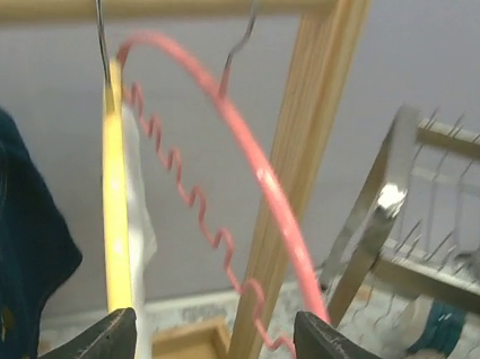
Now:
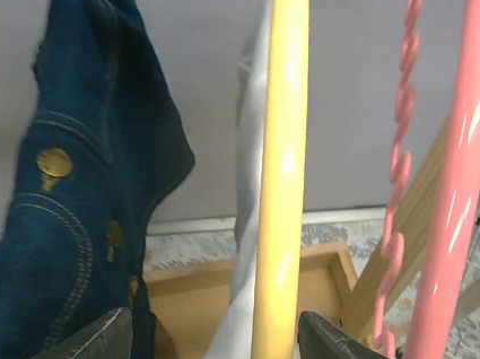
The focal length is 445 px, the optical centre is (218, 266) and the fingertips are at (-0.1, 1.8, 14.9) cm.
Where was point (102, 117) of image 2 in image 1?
out of view
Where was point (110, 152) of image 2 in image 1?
[1, 253]
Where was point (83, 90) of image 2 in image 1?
out of view
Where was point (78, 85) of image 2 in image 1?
out of view
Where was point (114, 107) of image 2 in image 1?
[4, 219]
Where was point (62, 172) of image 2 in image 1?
out of view
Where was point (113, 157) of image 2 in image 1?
[5, 257]
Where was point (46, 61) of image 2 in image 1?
out of view
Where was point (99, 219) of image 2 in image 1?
out of view
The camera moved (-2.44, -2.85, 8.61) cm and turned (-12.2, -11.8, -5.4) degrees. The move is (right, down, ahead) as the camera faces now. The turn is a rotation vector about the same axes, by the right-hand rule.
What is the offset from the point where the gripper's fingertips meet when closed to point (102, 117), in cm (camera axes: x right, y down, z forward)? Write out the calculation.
Match in image 1: out of view, so can't triangulate
Estimated depth ≈ 29.8 cm
Right of the camera = (x - centre x) * depth / focal length = (102 - 218) * 29.8 / 445 = -7.8 cm
Down from the camera = (y - centre y) * depth / focal length = (117 - 266) * 29.8 / 445 = -10.0 cm
Offset = (right, down, depth) - fingertips = (-7.8, -10.0, 29.8) - (-0.1, 1.8, 14.9) = (-7.7, -11.8, 14.9) cm
Between the fingers? no
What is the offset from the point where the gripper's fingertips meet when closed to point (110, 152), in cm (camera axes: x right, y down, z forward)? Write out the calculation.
Match in image 1: (1, 253)
Lens distortion: small
With the camera's turn undone = (1, 253) rotated by (12.2, 11.8, 5.4) degrees = (107, 145)
Disparity in y = 145 - 152 = -7 px, too small to triangulate
Estimated depth ≈ 30.2 cm
Right of the camera = (x - centre x) * depth / focal length = (110 - 218) * 30.2 / 445 = -7.3 cm
Down from the camera = (y - centre y) * depth / focal length = (152 - 266) * 30.2 / 445 = -7.7 cm
Offset = (right, down, depth) - fingertips = (-7.3, -7.7, 30.2) - (-0.1, 1.8, 14.9) = (-7.2, -9.5, 15.3) cm
Between the fingers? no
